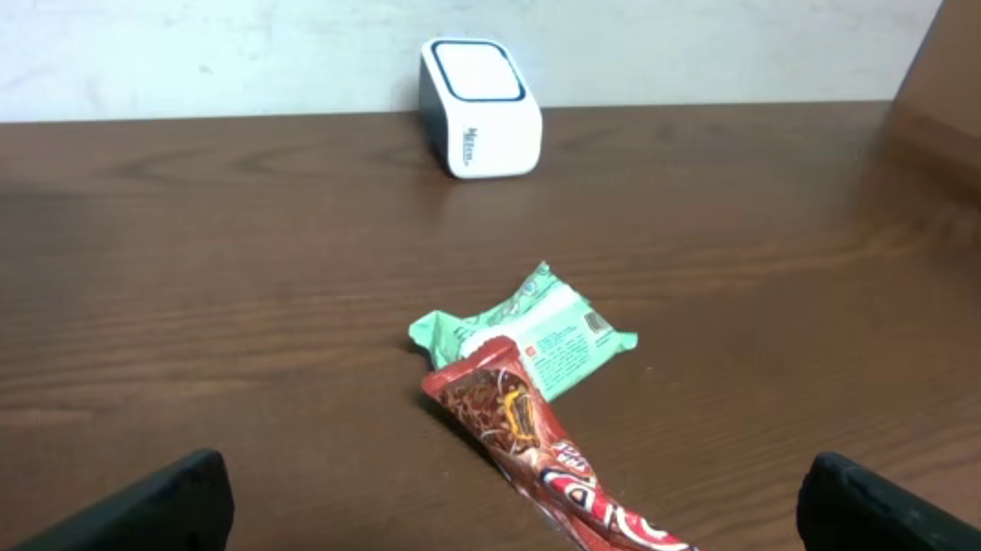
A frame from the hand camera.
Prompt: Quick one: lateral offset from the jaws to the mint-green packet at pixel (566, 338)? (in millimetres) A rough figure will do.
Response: right by 31mm

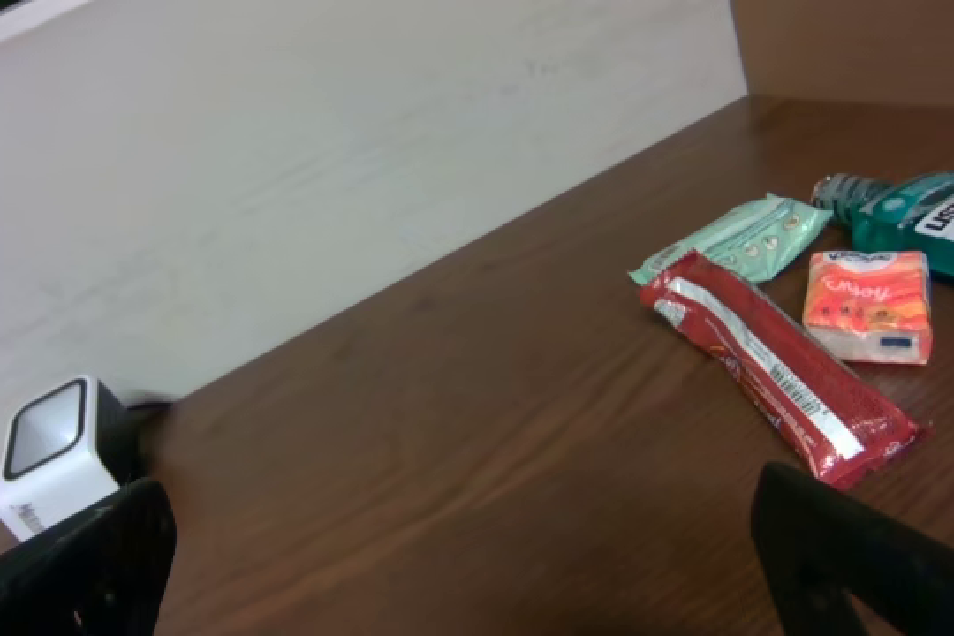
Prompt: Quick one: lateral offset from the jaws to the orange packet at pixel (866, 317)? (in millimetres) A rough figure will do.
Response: right by 202mm

